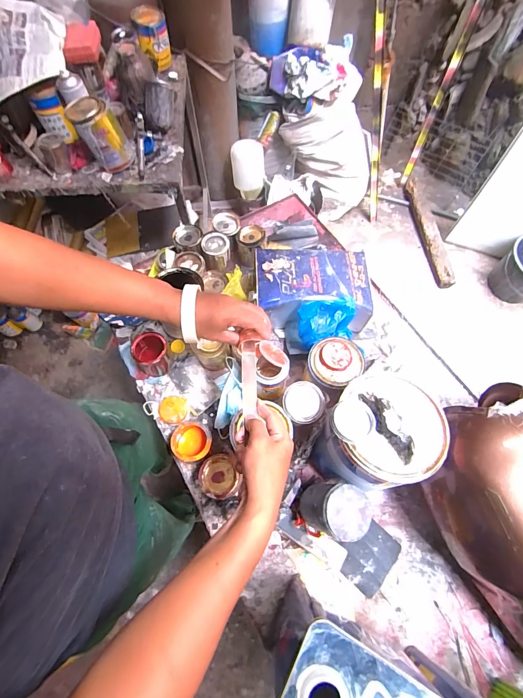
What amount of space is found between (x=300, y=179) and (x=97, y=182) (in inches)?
38.10

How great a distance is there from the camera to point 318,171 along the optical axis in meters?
1.663

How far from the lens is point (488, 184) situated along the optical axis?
5.073ft

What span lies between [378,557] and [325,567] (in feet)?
0.316

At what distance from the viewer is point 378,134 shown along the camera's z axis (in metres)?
1.627

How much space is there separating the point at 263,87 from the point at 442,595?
1831 millimetres

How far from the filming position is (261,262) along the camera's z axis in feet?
2.336

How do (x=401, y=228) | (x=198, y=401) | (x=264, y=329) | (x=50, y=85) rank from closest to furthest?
(x=264, y=329) → (x=198, y=401) → (x=50, y=85) → (x=401, y=228)

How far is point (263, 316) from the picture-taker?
0.490 metres

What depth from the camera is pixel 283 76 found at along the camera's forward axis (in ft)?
4.563

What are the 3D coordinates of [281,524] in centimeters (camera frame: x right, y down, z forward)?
(3.7, 32.0, 59.9)

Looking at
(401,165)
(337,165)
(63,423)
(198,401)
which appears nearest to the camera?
(63,423)

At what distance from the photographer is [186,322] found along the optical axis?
18.87 inches

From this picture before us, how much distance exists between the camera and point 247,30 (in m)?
1.441

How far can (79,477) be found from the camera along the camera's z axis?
318 millimetres

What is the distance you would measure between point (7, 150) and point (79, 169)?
0.231 meters

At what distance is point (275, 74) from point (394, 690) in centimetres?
186.1

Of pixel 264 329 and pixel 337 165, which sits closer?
pixel 264 329

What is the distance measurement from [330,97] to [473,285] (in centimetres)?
114.7

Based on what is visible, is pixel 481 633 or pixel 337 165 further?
pixel 337 165

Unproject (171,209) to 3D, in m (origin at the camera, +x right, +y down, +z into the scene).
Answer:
(-0.399, -0.618, 1.453)

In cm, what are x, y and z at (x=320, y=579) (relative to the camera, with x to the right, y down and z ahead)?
(10.5, 41.0, 58.5)

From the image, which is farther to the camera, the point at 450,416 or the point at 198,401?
the point at 198,401
